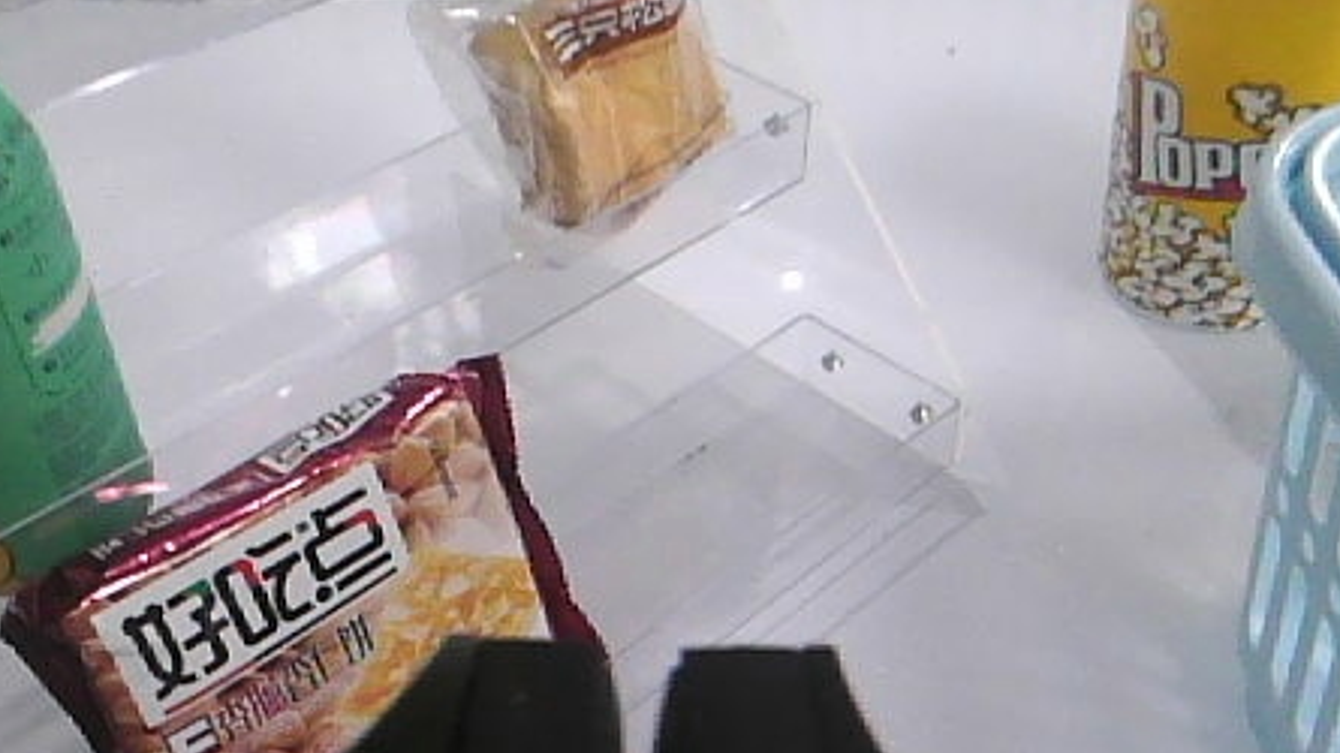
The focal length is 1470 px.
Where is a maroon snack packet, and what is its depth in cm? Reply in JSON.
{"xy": [227, 643], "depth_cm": 37.1}
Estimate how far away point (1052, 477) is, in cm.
55.6
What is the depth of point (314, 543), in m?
0.382
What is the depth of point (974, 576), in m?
0.520
